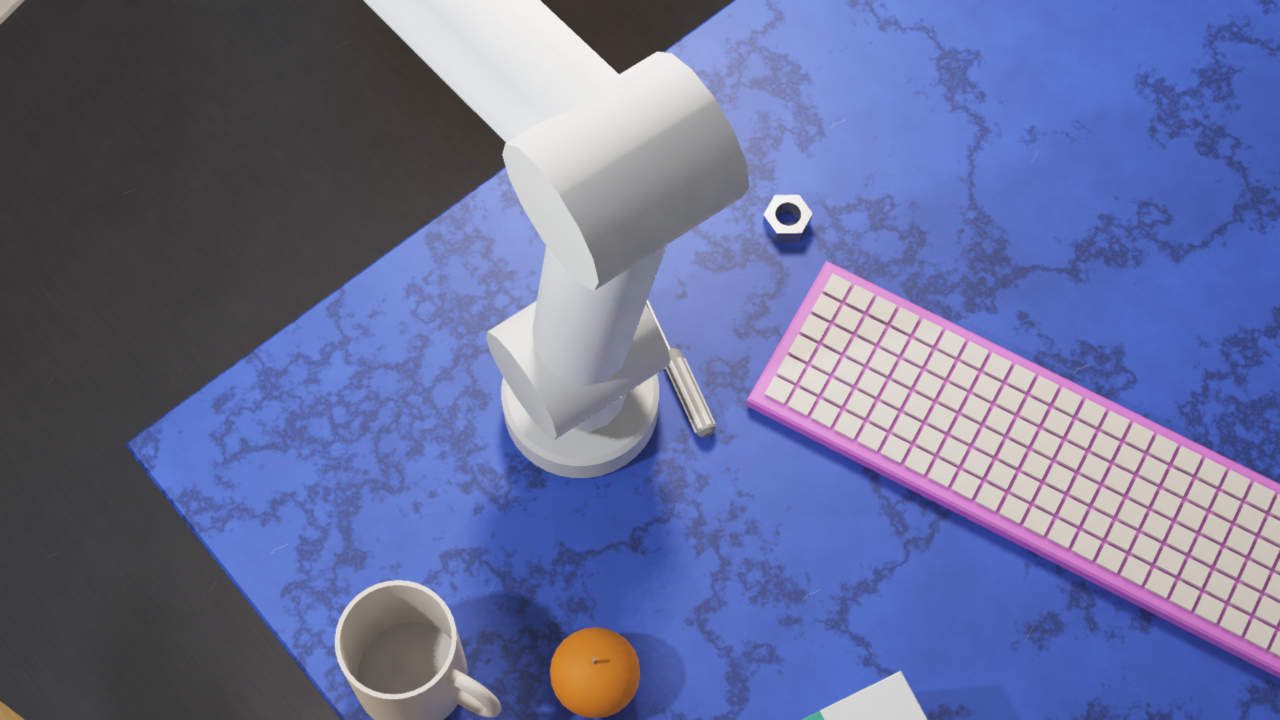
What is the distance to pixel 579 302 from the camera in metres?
1.159

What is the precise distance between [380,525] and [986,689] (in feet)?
1.468

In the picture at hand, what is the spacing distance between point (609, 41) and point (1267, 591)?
4.318ft

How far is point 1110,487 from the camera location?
1.442 meters

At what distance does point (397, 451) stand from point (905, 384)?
1.238 feet

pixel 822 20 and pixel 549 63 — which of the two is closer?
pixel 549 63

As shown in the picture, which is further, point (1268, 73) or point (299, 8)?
point (299, 8)

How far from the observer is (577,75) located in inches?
40.31

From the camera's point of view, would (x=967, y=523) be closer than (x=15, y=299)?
Yes

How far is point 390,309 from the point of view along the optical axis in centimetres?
150.8

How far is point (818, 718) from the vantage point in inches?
52.00

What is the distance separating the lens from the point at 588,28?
2.506 meters

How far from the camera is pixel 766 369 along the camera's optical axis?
147.7 centimetres

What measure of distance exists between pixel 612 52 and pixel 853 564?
119.9cm

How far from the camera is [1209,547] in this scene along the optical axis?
142.4cm

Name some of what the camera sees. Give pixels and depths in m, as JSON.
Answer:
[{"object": "keyboard", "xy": [1034, 460], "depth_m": 1.448}, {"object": "nut", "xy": [792, 207], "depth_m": 1.532}]

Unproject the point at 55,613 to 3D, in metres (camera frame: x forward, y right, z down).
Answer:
(2.214, -0.649, 0.282)

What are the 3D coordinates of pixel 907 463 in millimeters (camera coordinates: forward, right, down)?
(1446, 194, 75)
